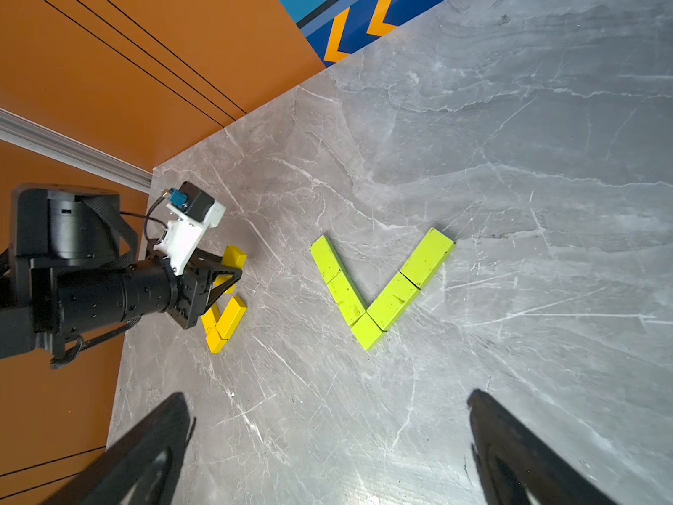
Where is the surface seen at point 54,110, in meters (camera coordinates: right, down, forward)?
(-0.587, -0.276, 0.566)

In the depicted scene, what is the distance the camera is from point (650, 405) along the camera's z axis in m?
0.225

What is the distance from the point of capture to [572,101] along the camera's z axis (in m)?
0.294

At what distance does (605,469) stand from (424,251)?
216mm

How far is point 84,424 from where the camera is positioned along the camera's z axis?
61.0 cm

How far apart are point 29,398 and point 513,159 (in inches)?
35.70

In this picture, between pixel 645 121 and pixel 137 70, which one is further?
pixel 137 70

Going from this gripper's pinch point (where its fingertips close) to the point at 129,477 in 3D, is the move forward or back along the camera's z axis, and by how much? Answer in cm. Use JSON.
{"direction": "back", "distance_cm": 2.8}

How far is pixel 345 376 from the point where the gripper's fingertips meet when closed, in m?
0.280

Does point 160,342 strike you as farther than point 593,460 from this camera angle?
Yes

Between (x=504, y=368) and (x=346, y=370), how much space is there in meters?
0.174

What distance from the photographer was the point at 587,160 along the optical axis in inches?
10.85

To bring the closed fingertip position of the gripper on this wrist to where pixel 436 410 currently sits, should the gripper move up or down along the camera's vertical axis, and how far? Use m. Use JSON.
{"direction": "down", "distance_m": 0.104}

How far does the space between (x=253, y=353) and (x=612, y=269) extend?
1.447 feet

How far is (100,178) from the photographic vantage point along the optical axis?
2.295ft

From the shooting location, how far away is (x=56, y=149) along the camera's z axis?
2.053 feet

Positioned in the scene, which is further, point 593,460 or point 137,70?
point 137,70

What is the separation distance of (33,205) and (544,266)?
1.472 feet

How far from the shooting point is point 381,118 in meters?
0.416

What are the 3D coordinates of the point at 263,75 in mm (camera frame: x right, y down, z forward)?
(-138, -311, 524)

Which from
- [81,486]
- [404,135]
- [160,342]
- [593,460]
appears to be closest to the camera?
[81,486]

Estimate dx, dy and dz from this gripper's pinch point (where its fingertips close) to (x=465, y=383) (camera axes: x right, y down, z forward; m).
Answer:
(0.131, 0.074, 0.195)

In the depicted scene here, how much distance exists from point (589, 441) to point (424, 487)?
150 millimetres

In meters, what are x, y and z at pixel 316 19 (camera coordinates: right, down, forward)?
(-0.032, -0.340, 0.437)

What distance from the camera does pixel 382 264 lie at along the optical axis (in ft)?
1.192

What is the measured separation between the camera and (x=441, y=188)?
345 mm

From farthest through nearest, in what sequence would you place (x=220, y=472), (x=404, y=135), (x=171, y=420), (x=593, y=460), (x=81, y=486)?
(x=220, y=472), (x=404, y=135), (x=593, y=460), (x=171, y=420), (x=81, y=486)
